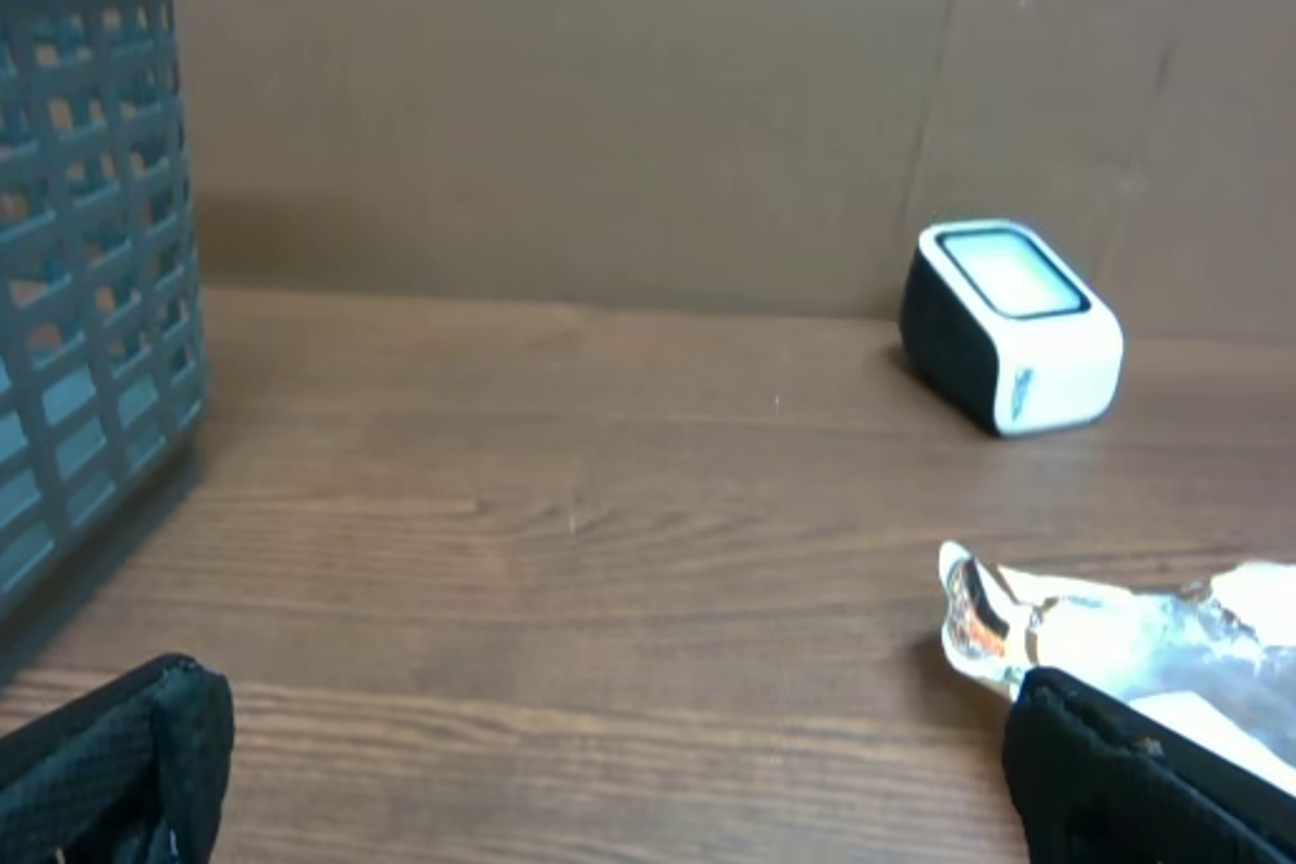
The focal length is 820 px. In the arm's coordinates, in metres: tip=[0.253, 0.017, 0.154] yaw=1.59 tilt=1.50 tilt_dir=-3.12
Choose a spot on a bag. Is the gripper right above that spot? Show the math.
Bag: at (1211, 651)
Spot straight below the gripper: below the image
Error right in the image ≈ 0.226 m
Error up in the image ≈ 0.149 m
Image right, in the arm's axes = (cos(yaw), sin(yaw)) = (cos(1.59), sin(1.59)) = (-0.019, 1.000)
Image up, in the arm's axes = (-sin(yaw), cos(yaw)) = (-1.000, -0.019)
Move = error right * image right + error up * image up = 0.226 * (-0.019, 1.000) + 0.149 * (-1.000, -0.019) = (-0.153, 0.223) m
Target = tip + move = (0.253, 0.017) + (-0.153, 0.223) = (0.100, 0.240) m
Length of the move = sqrt((-0.153)^2 + 0.223^2) = 0.270 m
Lined up (within 0.02 m)? 0.270 >= 0.02, so no
